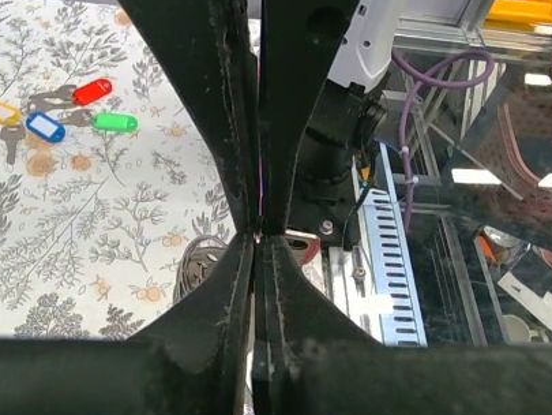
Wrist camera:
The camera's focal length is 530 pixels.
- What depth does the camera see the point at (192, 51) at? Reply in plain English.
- Along the camera's viewing axis, the point at (192, 51) is 9.8 cm out.
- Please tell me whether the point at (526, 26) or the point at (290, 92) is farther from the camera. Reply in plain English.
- Out of the point at (526, 26) and the point at (290, 92), the one further from the camera is the point at (526, 26).
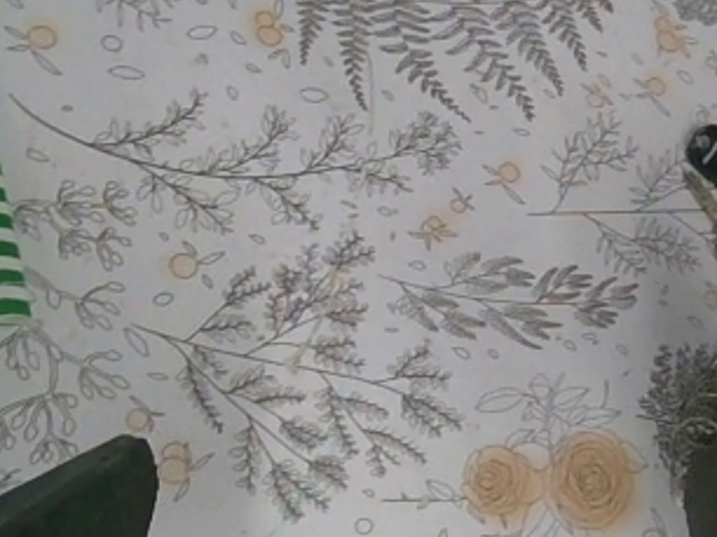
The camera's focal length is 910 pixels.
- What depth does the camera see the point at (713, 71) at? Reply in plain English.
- Along the camera's viewing axis, the point at (713, 71) is 41.3 cm out.
